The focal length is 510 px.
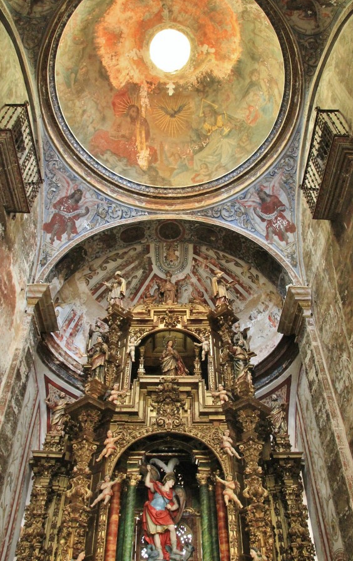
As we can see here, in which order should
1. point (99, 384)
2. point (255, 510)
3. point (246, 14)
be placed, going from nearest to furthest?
1. point (255, 510)
2. point (99, 384)
3. point (246, 14)

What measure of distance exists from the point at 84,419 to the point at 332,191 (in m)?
7.12

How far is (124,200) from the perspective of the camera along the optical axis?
49.4 ft

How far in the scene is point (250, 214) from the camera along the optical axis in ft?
48.1

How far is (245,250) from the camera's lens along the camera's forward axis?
1482 centimetres

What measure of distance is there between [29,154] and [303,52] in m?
7.15

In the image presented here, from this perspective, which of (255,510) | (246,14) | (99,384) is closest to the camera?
(255,510)

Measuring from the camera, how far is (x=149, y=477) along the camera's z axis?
1105cm

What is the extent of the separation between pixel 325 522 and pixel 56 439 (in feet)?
20.9

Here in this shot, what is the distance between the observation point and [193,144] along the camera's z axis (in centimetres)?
1592

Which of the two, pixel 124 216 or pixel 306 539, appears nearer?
pixel 306 539

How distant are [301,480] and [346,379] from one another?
3.45 m

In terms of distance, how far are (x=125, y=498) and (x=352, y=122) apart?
8.96 metres

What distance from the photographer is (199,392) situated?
1198cm

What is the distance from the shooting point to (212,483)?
10.9 meters

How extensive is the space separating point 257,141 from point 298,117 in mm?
1620

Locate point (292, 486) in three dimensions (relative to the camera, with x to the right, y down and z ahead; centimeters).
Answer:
(261, 463, 1133)

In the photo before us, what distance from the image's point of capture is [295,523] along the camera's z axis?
10.7 meters

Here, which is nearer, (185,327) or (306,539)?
(306,539)

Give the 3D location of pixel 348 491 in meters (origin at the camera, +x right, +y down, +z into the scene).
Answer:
(3.04, 3.73, 8.87)

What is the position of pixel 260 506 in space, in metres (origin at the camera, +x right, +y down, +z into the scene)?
(1.63, 4.42, 9.83)

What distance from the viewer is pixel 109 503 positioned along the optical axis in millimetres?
10324

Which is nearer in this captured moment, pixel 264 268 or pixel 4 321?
pixel 4 321
